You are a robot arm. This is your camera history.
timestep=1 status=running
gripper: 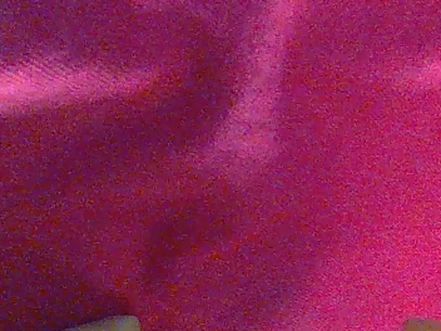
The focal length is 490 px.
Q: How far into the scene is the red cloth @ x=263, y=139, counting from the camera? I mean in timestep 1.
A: 9.3cm
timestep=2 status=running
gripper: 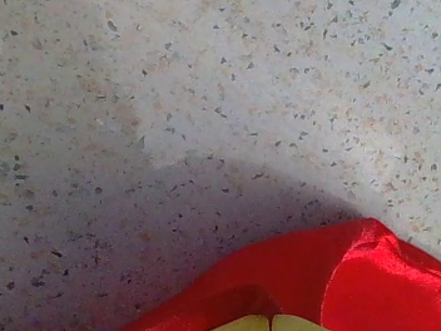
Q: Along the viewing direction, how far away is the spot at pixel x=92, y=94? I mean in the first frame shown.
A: 8.1cm
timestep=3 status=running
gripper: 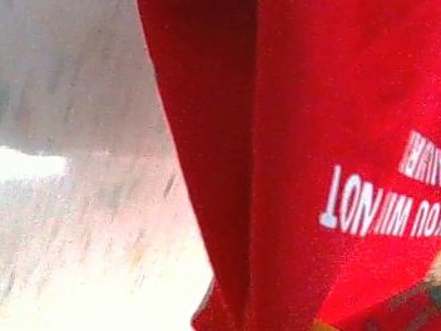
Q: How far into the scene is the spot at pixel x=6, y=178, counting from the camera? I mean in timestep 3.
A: 10.3cm
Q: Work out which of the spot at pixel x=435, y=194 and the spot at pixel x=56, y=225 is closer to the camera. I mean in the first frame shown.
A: The spot at pixel x=56, y=225
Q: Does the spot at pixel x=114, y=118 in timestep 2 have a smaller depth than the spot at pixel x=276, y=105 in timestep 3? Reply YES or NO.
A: NO
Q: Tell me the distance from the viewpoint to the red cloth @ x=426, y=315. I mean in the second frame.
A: 22.0cm
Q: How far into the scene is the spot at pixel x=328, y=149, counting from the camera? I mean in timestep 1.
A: 10.0cm
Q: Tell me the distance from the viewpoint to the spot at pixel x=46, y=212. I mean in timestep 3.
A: 11.4cm
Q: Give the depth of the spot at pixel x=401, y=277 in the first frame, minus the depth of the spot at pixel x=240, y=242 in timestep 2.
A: -7.8cm
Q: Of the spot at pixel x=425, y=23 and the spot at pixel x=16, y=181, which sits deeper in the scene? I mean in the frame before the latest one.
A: The spot at pixel x=425, y=23
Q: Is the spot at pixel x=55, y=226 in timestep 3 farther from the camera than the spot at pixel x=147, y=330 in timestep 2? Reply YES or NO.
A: NO
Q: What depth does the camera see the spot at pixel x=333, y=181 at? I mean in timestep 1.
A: 9.8cm
